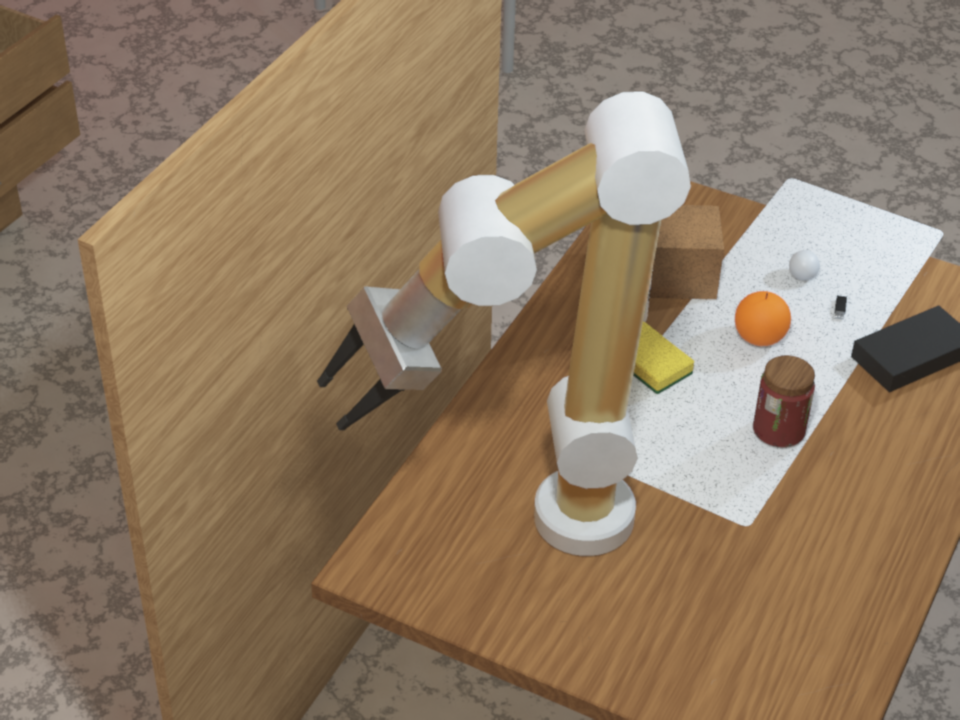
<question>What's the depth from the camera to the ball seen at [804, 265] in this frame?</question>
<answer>About 8.0 ft.</answer>
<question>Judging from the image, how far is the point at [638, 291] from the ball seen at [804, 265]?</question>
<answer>About 2.1 ft.</answer>
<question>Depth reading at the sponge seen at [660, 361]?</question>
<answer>About 7.5 ft.</answer>
